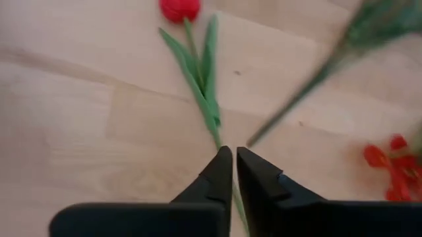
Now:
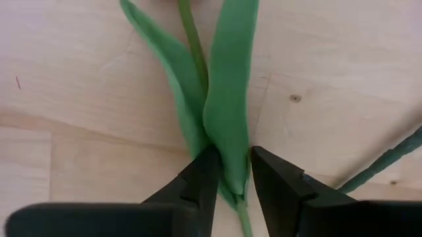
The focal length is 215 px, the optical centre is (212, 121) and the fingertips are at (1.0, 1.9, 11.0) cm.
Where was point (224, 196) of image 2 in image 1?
[204, 118]
